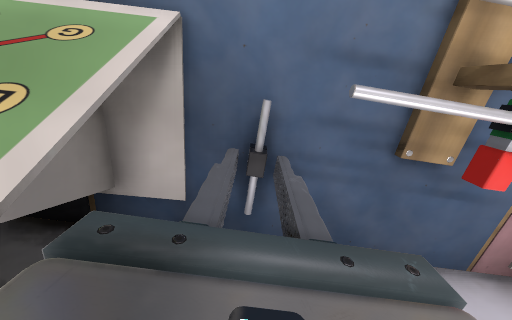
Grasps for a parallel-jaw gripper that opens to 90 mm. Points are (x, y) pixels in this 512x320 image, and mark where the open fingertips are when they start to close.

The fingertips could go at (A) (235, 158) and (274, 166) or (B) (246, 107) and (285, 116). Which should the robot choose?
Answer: A

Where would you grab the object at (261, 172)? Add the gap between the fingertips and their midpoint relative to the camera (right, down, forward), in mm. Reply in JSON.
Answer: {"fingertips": [[237, 154], [274, 160]], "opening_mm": 41, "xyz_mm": [0, -3, 221]}

